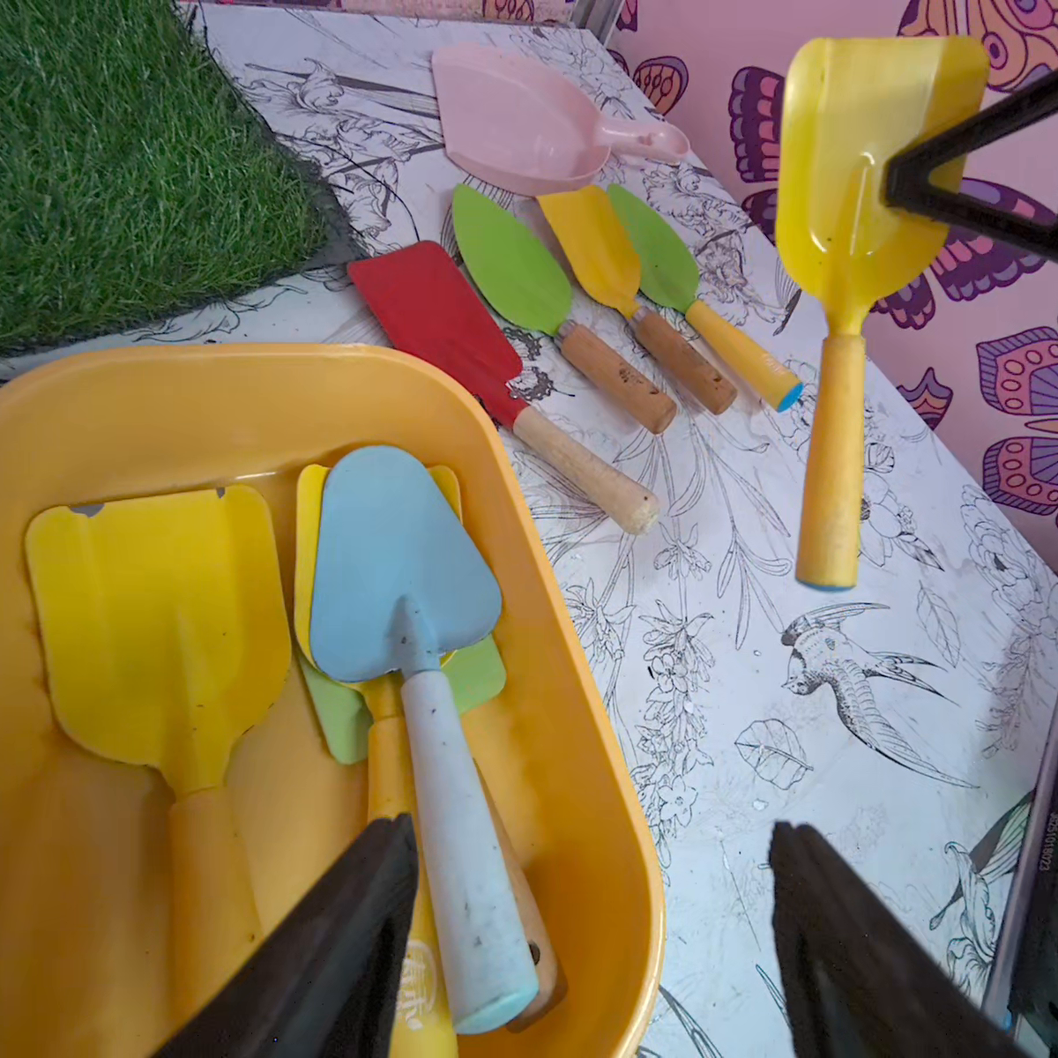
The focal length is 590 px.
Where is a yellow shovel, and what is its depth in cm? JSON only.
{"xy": [832, 474], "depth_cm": 24.4}
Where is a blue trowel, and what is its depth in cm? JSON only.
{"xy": [402, 569], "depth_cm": 23.8}
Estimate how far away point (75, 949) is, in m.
0.16
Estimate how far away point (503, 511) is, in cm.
23.4
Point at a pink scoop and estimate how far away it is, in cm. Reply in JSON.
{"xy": [518, 119], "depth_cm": 45.9}
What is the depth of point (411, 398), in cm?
24.5
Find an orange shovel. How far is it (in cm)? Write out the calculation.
Pixel: (593, 241)
Edge pixels: (562, 193), (707, 409)
Span in the image = √((707 - 562)² + (409 - 193)²) = 260 px
Physical span ≈ 17.3 cm
Distance = focal length · physical span / span in the image = 590 · 17.3 / 260 = 39.3 cm
